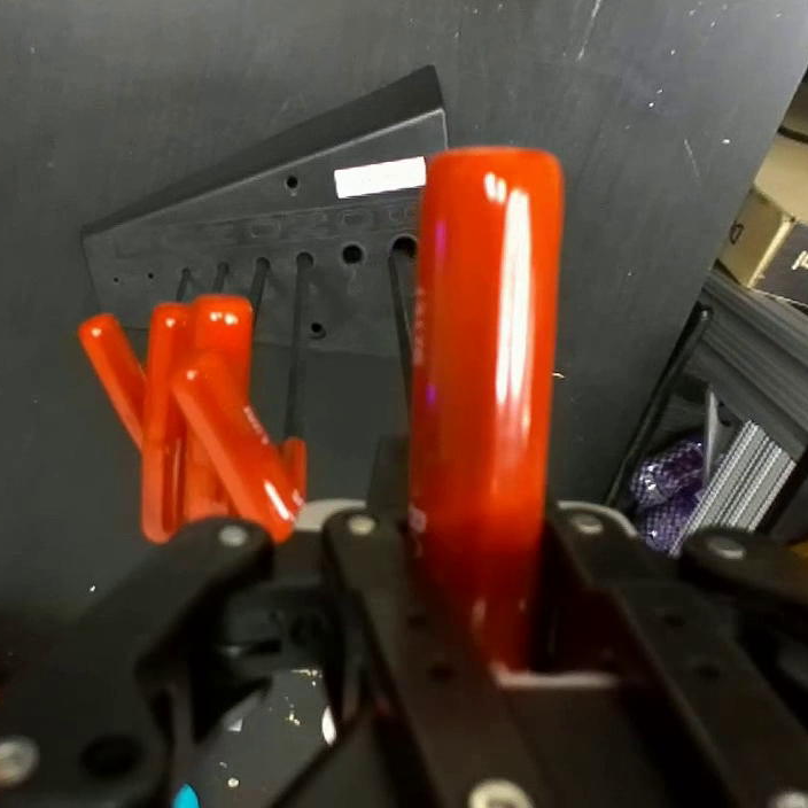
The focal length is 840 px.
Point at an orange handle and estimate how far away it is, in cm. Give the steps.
Position in the image: (495, 186)
Edge pixels: (412, 401), (549, 410)
Span in the image = √((549 − 412)² + (410 − 401)²) = 137 px
True span ≈ 2.1 cm
Depth = focal length × true span / span in the image = 840 × 2.1 / 137 = 12.9 cm
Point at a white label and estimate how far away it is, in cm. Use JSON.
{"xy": [363, 180], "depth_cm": 39.2}
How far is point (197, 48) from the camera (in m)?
0.406
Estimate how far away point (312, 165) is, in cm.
39.7
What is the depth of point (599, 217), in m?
0.443
